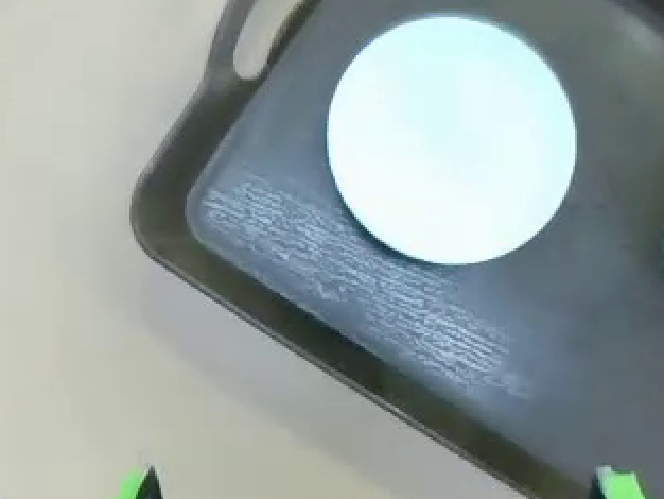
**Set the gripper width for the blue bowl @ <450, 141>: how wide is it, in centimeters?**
11.3 centimeters

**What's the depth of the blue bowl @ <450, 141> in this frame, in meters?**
0.338 meters

